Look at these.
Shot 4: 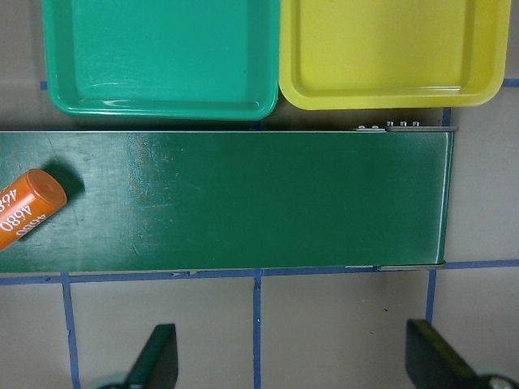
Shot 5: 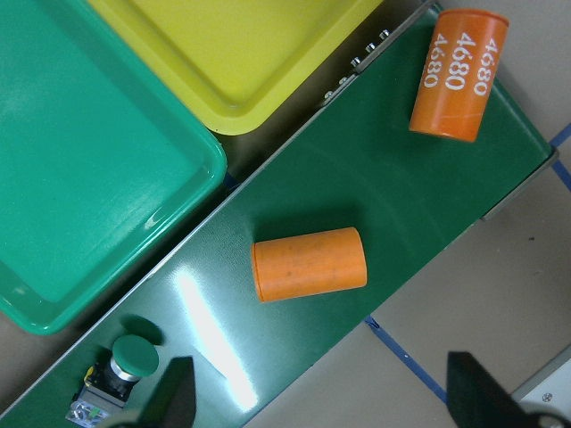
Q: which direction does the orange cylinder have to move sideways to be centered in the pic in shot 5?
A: Left
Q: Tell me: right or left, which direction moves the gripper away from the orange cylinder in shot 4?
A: Right
